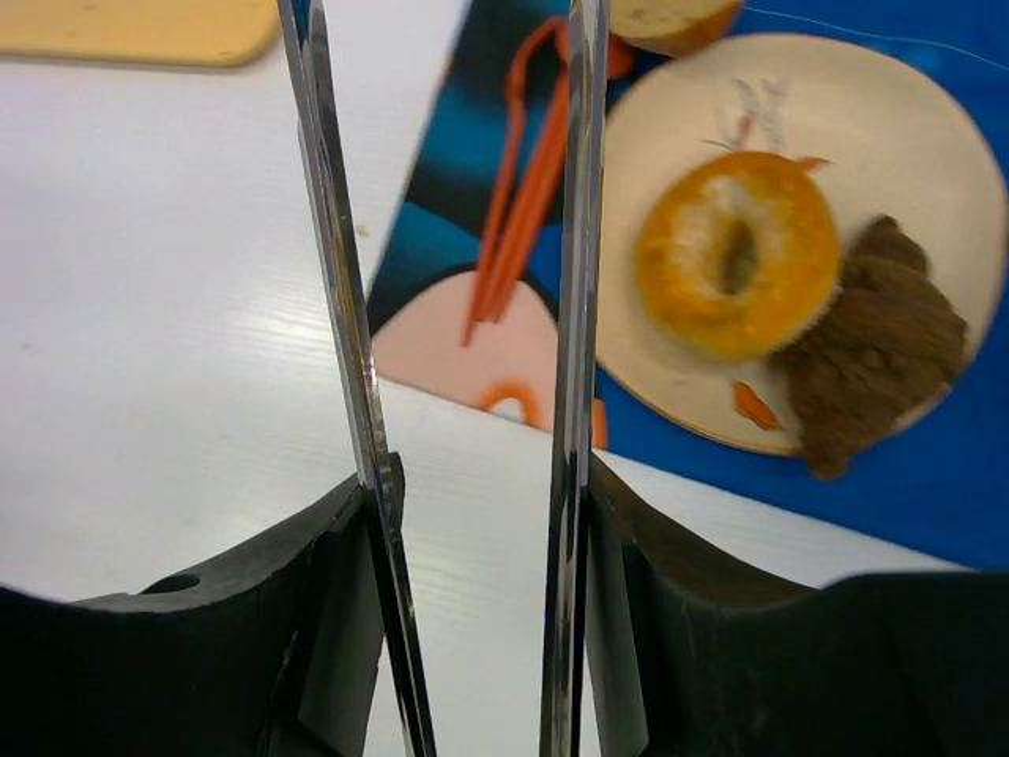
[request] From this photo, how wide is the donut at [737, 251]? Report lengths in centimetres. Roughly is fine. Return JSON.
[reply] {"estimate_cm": 8}
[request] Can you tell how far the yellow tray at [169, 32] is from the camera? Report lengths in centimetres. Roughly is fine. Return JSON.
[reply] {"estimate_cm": 36}
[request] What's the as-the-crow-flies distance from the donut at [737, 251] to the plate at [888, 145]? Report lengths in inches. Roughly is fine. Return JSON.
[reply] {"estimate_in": 4}
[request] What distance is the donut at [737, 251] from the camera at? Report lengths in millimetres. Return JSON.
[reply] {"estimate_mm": 262}
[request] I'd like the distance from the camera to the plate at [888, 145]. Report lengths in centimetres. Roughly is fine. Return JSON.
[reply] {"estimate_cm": 30}
